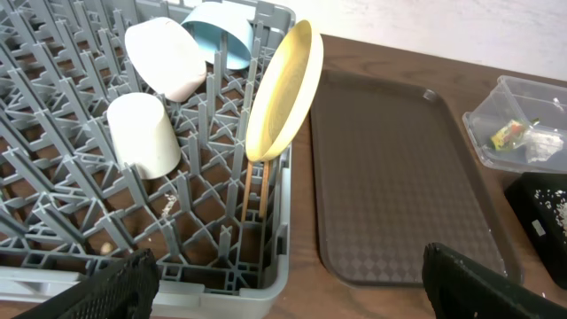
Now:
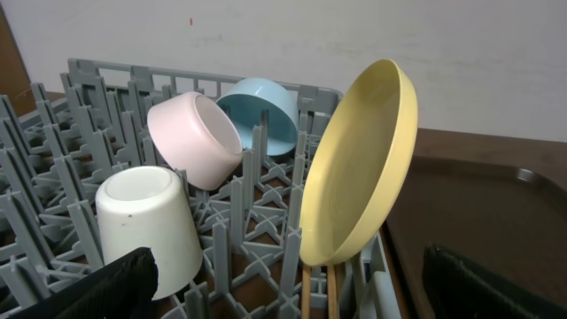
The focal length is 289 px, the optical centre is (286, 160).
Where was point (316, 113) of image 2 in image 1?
[272, 29]
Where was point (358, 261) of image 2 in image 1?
[279, 160]
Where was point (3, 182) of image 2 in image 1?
[5, 87]
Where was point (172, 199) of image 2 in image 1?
[160, 121]
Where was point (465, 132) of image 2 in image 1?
[404, 49]
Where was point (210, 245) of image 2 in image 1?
[185, 143]
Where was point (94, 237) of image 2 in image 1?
[106, 140]
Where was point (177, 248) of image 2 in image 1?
[165, 149]
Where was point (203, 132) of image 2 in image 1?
[173, 60]
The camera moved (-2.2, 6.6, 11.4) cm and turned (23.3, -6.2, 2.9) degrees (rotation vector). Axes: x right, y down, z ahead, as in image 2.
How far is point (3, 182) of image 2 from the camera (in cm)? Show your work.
Same point in image 1: (5, 87)
Lens distortion: small
With the camera's turn undone = (5, 87) rotated by (-23.3, 6.2, -2.9) degrees = (62, 220)
Shift in x = 62 - 3 = 59 px
Pixels from centre = 62 - 286 = -224 px
Depth = (focal length * move right - pixels from centre * move ahead) / shift = (289 * (-2.2) - (-224) * 11.4) / 59 = (-635.8 - (-2553.6)) / 59 = 1917.8 / 59 = 32.5 cm
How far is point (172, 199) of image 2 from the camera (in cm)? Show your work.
Same point in image 1: (160, 121)
Lens distortion: small
With the camera's turn undone = (160, 121) rotated by (-23.3, 6.2, -2.9) degrees = (194, 246)
Shift in y = 246 - 199 = 47 px
Pixels from centre = 246 - 160 = 86 px
Depth = (focal length * move down - pixels from centre * move ahead) / shift = (289 * 6.6 - 86 * 11.4) / 47 = (1907.4 - 980.4) / 47 = 927 / 47 = 19.7 cm
